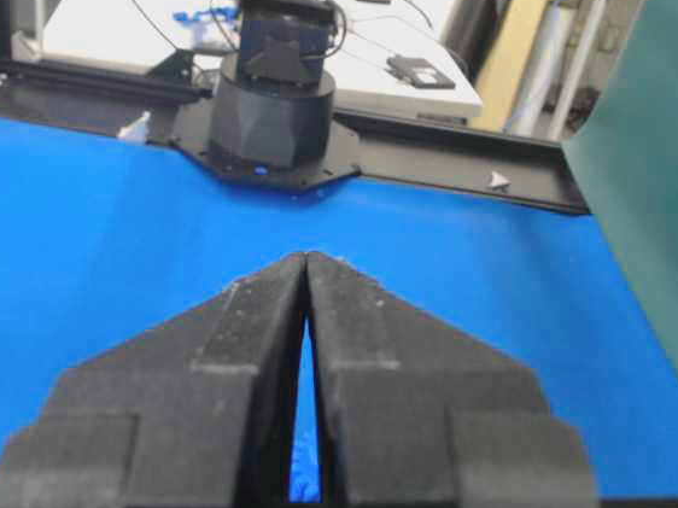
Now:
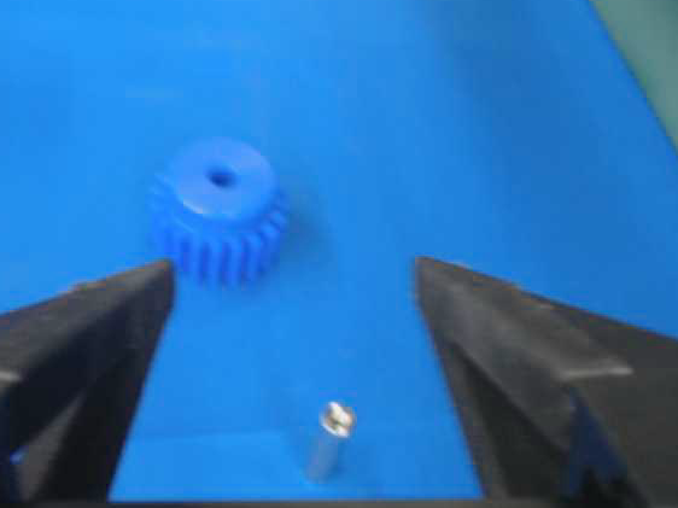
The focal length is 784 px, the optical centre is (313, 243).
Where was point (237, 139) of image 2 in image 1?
hidden
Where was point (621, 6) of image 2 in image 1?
[676, 339]
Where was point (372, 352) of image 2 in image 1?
out of view
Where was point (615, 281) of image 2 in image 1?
out of view
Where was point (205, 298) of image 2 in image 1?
out of view
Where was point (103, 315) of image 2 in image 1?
on the gripper
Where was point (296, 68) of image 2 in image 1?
hidden
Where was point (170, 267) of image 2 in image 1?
on the gripper
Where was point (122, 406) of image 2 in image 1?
on the gripper
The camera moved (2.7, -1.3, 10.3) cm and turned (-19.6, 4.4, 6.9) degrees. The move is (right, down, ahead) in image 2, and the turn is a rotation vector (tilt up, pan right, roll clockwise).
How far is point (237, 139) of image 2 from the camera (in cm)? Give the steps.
Match in image 1: hidden, so can't triangulate
Depth ≈ 43.9 cm
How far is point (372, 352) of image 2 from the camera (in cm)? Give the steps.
Match in image 1: out of view, so can't triangulate
Depth ≈ 36.3 cm
